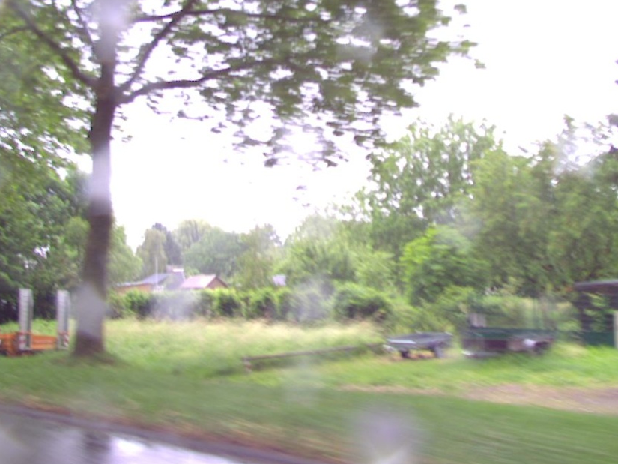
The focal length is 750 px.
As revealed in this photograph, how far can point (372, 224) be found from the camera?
204 ft

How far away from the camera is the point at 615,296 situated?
86.9ft

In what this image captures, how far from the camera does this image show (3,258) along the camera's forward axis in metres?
37.8

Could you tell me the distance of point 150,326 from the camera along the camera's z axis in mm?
34888

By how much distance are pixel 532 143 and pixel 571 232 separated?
4741 mm

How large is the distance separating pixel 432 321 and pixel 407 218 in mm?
30109

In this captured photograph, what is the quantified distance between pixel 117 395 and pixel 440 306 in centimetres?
2223

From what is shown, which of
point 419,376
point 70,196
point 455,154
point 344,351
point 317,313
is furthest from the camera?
point 455,154

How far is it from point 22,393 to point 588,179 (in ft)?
98.3

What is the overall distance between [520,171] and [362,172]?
69.9 ft

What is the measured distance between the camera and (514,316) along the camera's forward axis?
103 feet

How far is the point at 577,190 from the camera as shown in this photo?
114 ft

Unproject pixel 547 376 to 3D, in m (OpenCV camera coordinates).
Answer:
(5.93, 3.49, 18.33)

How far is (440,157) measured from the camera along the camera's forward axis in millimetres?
60536

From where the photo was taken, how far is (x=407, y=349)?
23685mm

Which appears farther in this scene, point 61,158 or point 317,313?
point 317,313

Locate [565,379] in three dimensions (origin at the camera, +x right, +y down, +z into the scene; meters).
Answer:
(6.16, 3.44, 17.74)

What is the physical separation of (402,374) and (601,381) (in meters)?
5.03

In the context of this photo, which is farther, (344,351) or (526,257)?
(526,257)

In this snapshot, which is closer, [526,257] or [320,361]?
[320,361]

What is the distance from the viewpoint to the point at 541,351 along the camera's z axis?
21.8 meters

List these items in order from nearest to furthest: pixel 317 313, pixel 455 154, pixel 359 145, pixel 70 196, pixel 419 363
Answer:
pixel 359 145 → pixel 419 363 → pixel 317 313 → pixel 70 196 → pixel 455 154

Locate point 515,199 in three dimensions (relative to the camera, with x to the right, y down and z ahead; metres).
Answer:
(10.28, -1.52, 37.32)
